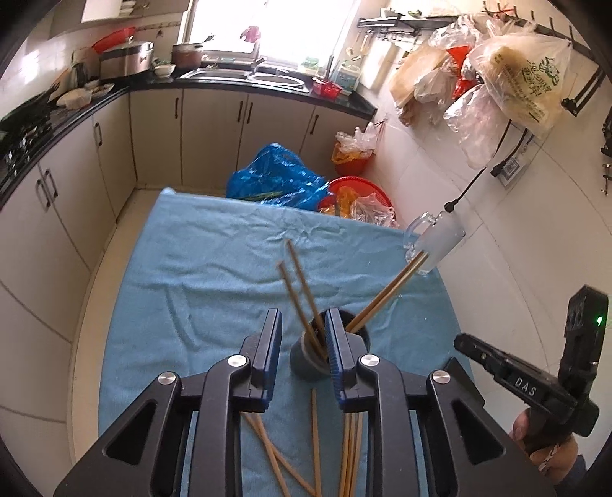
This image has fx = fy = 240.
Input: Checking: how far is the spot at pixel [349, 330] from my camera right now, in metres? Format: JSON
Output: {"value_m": 0.283}
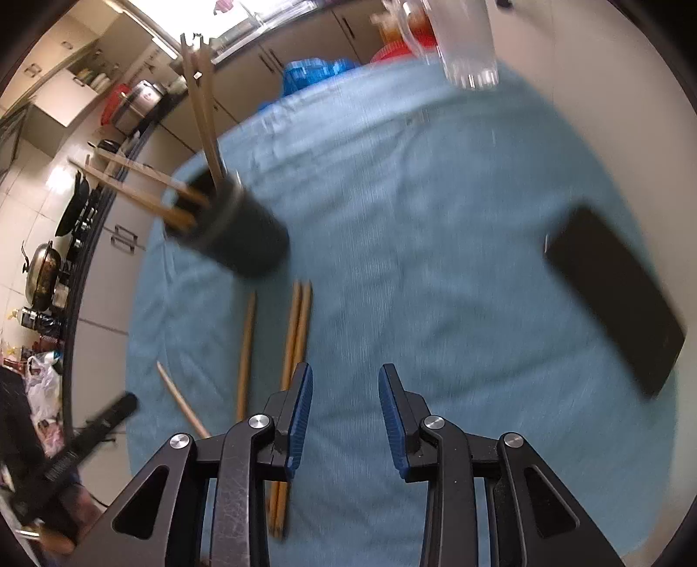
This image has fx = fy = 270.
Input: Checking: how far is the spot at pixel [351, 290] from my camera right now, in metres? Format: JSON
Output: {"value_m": 0.217}
